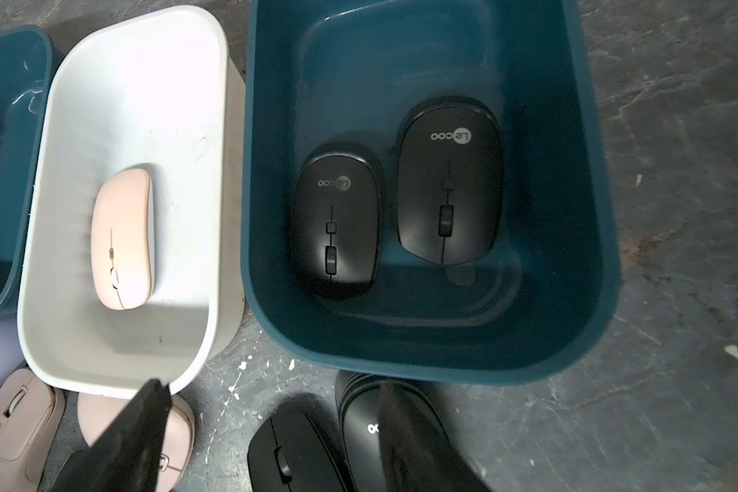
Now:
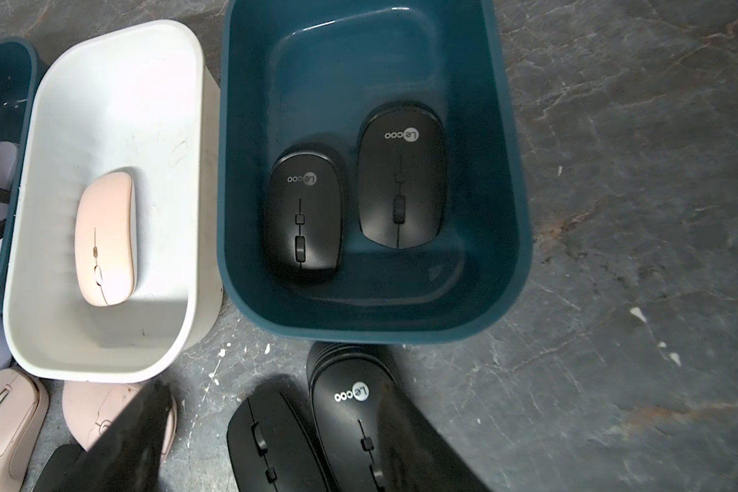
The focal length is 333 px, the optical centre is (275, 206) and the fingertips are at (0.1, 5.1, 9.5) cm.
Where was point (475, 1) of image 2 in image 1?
out of view
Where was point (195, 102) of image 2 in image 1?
[218, 95]
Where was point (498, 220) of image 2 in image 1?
[567, 238]
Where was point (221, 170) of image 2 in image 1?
[245, 172]
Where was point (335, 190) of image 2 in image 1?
[371, 196]
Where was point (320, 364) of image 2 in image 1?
[350, 391]
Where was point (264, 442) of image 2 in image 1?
[287, 468]
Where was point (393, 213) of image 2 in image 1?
[439, 224]
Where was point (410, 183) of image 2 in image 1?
[459, 190]
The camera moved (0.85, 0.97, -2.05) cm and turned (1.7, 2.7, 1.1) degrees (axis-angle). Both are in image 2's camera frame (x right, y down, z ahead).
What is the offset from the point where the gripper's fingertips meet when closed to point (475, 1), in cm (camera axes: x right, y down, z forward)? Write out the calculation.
In image 1: out of view, so can't triangulate
Depth ≈ 19.2 cm
Right of the camera ≈ 11.7 cm
Down from the camera ≈ -11.1 cm
Offset = (right, down, depth) - fingertips = (11.7, -11.1, 19.2) - (0.1, 5.1, 9.5) = (11.6, -16.2, 9.7) cm
Between the fingers? no
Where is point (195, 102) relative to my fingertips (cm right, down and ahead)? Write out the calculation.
In image 1: (218, 95)
Lens distortion: small
With the camera's turn undone = (218, 95) rotated by (-1.7, -2.7, -1.1) degrees = (200, 106)
Shift in x = 200 - 195 = 5 px, too small to triangulate
Depth ≈ 22.7 cm
Right of the camera ≈ -5.4 cm
Down from the camera ≈ -6.6 cm
Offset = (right, down, depth) - fingertips = (-5.4, -6.6, 22.7) - (0.1, 5.1, 9.5) = (-5.5, -11.7, 13.2) cm
Between the fingers? no
